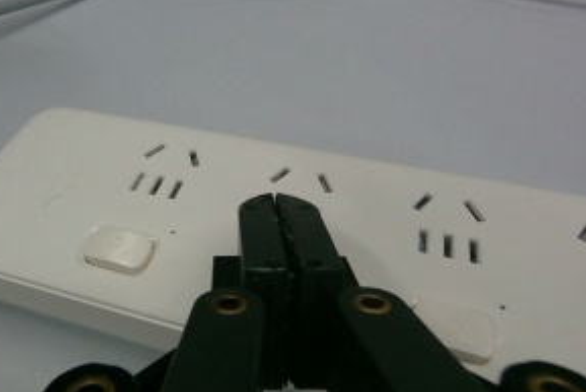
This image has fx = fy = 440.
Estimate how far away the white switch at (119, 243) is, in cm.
11.8
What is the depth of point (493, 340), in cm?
9.7
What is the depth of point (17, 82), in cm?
22.3
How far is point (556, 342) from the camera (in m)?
0.10
